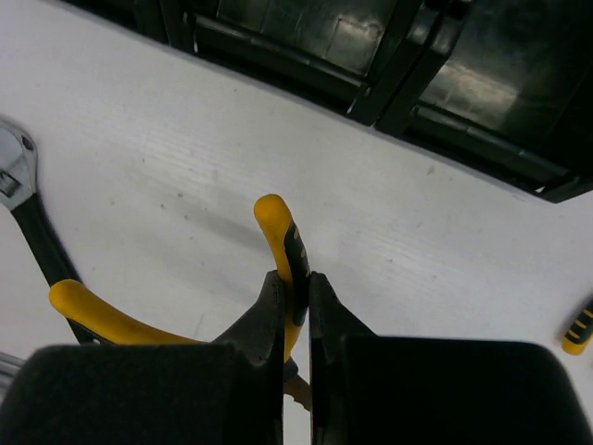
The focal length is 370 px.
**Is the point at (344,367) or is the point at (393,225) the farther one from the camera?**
the point at (393,225)

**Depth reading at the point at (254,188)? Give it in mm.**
248 mm

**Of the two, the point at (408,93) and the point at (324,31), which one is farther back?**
the point at (324,31)

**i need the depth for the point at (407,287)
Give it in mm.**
266 mm

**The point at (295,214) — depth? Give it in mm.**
253 mm

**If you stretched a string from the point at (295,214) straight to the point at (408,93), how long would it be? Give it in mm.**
112 mm

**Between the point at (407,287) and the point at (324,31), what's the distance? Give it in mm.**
180 mm

